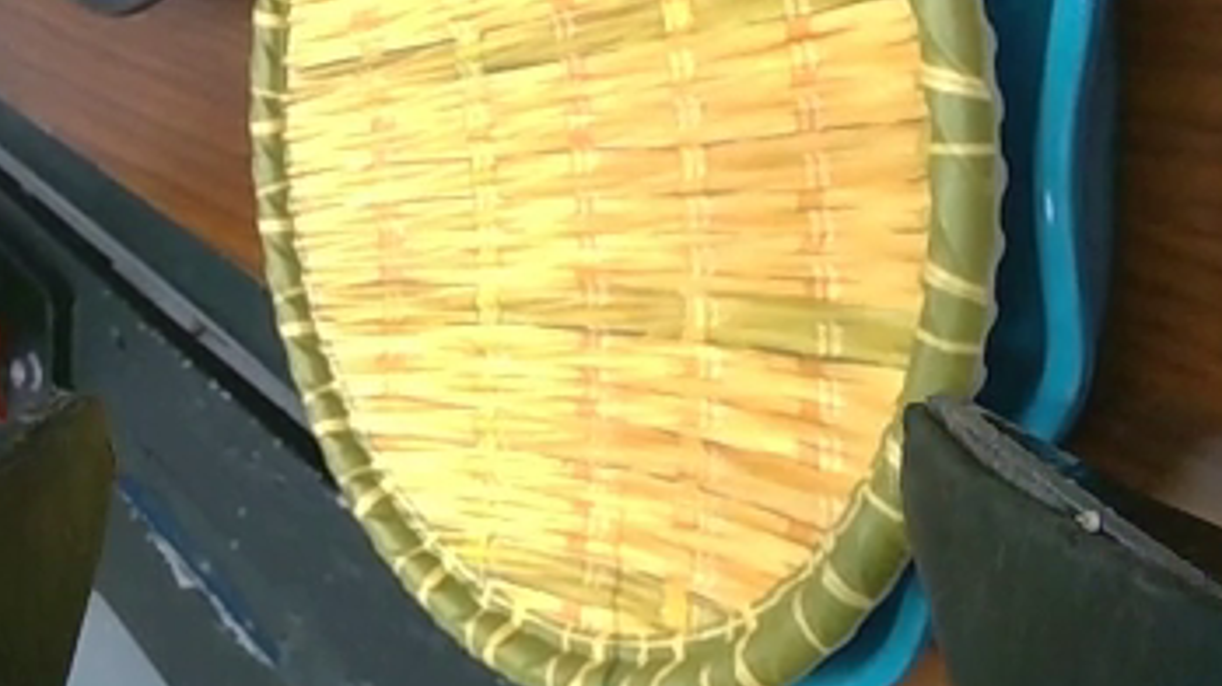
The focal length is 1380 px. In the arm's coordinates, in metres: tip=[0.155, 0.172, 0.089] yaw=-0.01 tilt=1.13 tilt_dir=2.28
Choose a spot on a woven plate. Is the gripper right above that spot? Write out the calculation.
Woven plate: pixel (628, 89)
Going straight down, the gripper lands at: (835, 356)
Offset right in the image ≈ -0.049 m
Offset up in the image ≈ 0.035 m
Image right, in the arm's axes = (cos(yaw), sin(yaw)) = (cos(-0.01), sin(-0.01)) = (1.000, -0.010)
Image up, in the arm's axes = (-sin(yaw), cos(yaw)) = (0.010, 1.000)
Move = offset right * image right + offset up * image up = -0.049 * (1.000, -0.010) + 0.035 * (0.010, 1.000) = (-0.049, 0.035) m
Goal = tip + move = (0.155, 0.172) + (-0.049, 0.035) = (0.106, 0.207) m
Length of the move = sqrt((-0.049)^2 + 0.035^2) = 0.060 m
Lined up (within 0.02 m)? 0.060 >= 0.02, so no
